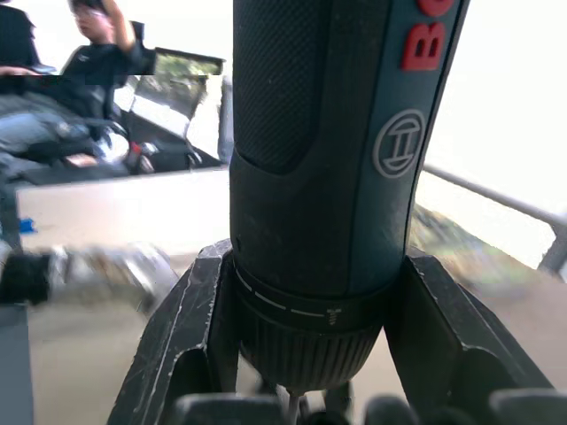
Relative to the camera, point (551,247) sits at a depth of 84.2 cm.
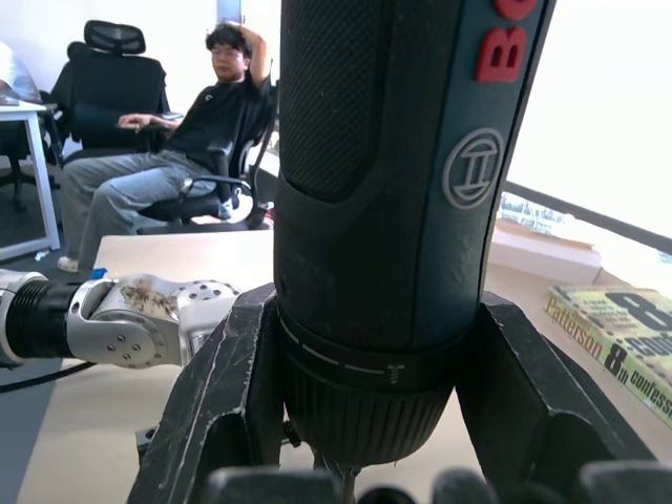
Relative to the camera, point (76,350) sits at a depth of 28.8 cm.
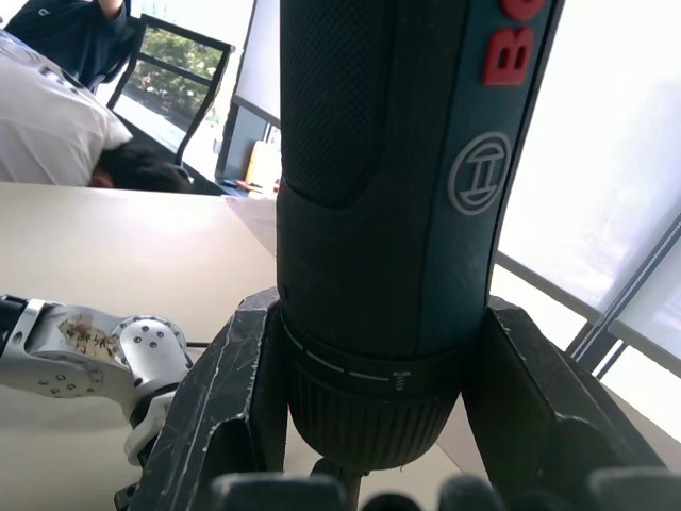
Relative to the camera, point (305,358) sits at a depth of 7.4 cm.
